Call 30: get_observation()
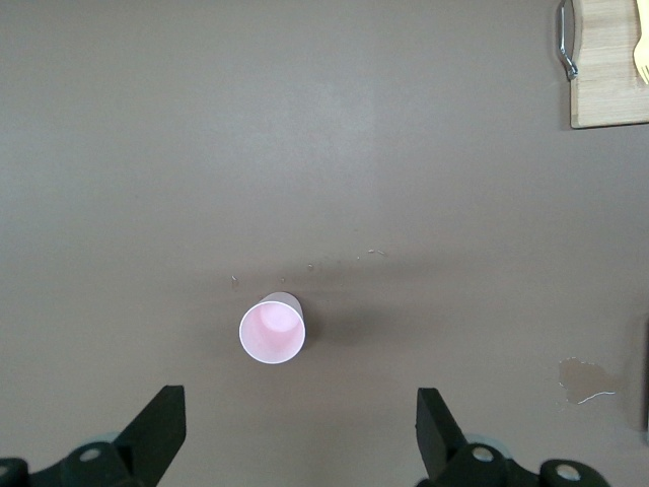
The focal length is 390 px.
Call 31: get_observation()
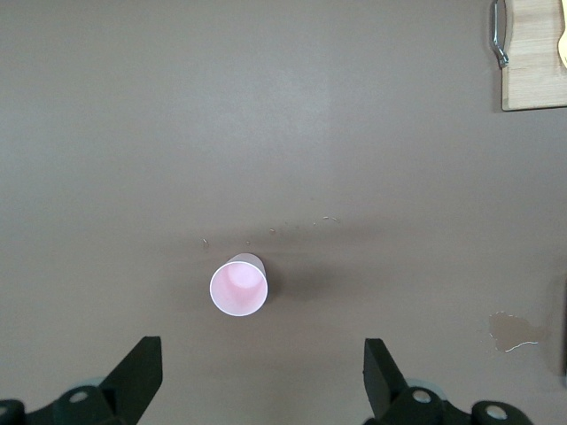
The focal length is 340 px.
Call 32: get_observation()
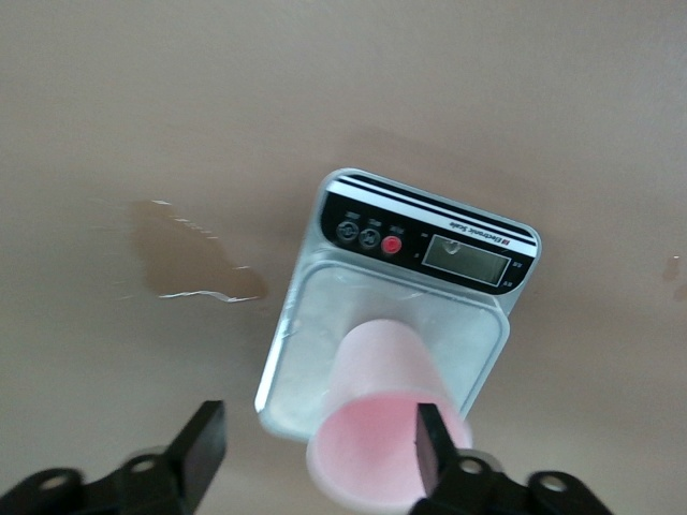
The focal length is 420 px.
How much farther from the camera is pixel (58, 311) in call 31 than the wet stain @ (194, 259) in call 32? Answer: 0.261 m.
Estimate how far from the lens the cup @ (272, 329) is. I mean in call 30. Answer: About 0.535 m.
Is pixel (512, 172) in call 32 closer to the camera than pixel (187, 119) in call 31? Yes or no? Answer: Yes.
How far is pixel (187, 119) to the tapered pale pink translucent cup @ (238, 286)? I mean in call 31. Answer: About 0.260 m.
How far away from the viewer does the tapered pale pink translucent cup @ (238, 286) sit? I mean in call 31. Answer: About 0.530 m.
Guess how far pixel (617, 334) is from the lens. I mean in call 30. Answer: About 0.543 m.
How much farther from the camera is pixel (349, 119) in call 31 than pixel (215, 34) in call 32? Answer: 0.267 m.
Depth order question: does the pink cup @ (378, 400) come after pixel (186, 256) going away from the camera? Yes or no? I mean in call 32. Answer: No.
